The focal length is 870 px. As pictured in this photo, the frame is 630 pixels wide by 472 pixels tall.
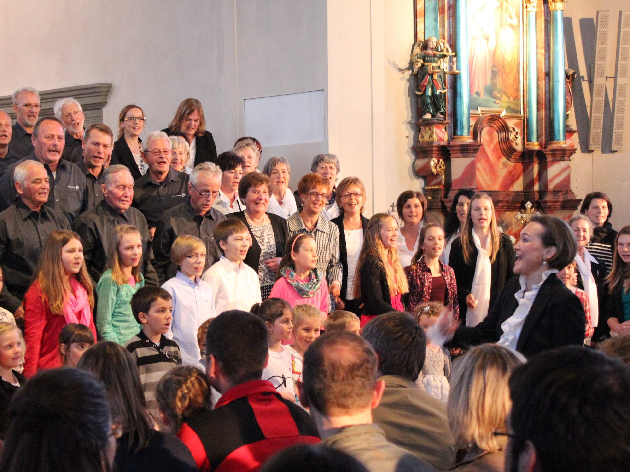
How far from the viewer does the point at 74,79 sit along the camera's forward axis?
12.1m

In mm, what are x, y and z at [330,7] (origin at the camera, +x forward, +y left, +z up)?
(9723, -173, 2533)

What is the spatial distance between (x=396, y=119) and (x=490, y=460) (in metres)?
8.38

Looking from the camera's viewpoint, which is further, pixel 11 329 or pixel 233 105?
pixel 233 105

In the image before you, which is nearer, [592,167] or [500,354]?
[500,354]

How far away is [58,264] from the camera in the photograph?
16.0 ft

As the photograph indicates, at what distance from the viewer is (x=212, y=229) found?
6124 millimetres

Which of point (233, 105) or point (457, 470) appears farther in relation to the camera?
point (233, 105)

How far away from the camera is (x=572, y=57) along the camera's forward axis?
1211 centimetres

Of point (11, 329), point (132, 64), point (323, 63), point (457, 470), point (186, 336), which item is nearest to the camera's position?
point (457, 470)

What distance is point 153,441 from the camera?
249 centimetres

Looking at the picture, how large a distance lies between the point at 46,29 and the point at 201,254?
323 inches

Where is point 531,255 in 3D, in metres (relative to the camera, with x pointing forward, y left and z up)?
(3.95, -0.98, -0.09)

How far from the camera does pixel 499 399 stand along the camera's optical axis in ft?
8.13

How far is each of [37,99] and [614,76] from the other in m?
7.78

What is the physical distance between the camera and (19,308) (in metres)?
5.03

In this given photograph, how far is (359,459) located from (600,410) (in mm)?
812

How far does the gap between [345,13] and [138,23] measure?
3065mm

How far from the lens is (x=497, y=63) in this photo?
11272 mm

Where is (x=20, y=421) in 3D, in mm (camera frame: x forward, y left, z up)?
(1681, 573, -360)

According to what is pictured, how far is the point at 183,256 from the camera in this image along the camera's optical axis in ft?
17.6

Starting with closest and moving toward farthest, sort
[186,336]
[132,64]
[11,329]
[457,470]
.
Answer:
[457,470] → [11,329] → [186,336] → [132,64]

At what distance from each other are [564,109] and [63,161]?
728 centimetres
